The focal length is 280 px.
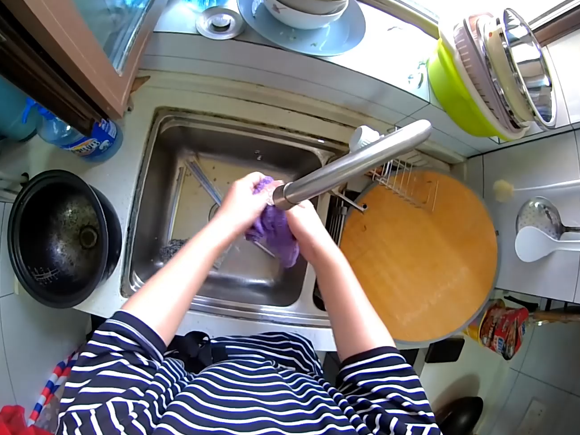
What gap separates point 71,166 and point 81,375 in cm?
46.6

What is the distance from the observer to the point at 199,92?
525 millimetres

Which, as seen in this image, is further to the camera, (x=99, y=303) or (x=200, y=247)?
(x=99, y=303)

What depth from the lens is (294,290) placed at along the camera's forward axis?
0.618m

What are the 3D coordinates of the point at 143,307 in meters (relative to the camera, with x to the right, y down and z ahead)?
(-0.167, 0.105, 0.272)

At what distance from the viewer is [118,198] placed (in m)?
0.483

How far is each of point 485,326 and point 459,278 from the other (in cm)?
21.9

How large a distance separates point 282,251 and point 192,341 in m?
0.239

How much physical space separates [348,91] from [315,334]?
0.515m

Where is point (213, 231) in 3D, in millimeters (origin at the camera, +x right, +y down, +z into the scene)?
(-102, 18, 357)

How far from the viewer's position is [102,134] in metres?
0.400

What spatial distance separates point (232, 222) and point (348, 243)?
1.145ft

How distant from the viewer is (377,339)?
0.330 m

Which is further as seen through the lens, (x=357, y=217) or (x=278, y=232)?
(x=357, y=217)

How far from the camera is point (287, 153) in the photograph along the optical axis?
2.579 feet

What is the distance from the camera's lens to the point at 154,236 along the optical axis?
66.4 centimetres

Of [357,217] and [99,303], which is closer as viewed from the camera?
[99,303]

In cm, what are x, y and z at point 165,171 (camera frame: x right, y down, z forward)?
(-32.1, -12.2, 65.3)

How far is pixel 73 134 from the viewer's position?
1.117 feet

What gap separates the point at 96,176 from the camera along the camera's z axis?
469mm

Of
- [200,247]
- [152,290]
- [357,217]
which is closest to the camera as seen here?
[152,290]

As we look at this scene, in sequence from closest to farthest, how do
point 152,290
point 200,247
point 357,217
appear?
point 152,290, point 200,247, point 357,217

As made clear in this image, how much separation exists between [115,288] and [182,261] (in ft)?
0.938
